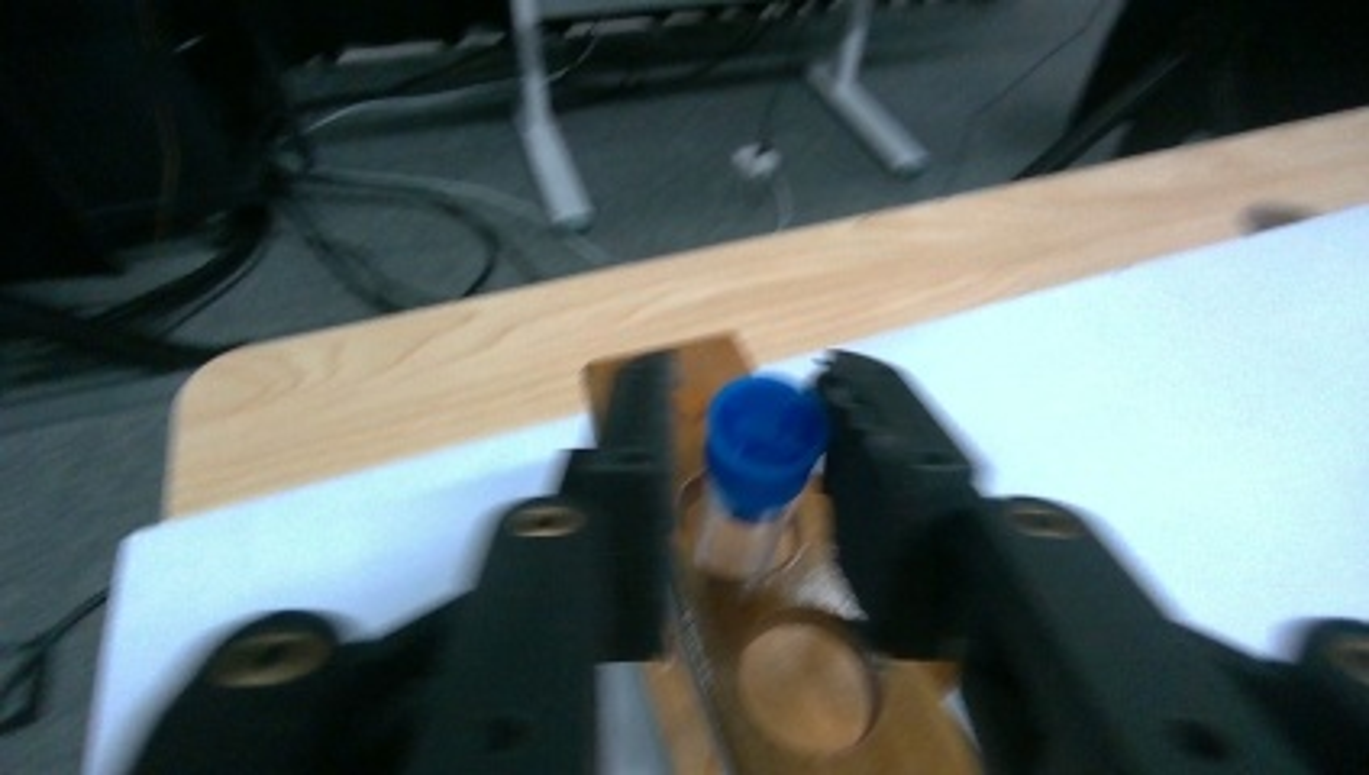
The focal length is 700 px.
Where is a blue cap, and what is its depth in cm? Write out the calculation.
Location: (766, 421)
Opposite edges: (765, 379), (765, 518)
Size in the image = 518 − 379 = 139 px
Actual size ≈ 1.8 cm
Distance from the camera = focal length × actual size / size in the image = 700 × 1.8 / 139 = 9.1 cm
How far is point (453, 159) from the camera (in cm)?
148.6
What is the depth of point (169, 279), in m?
1.173
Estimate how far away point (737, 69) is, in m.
1.822
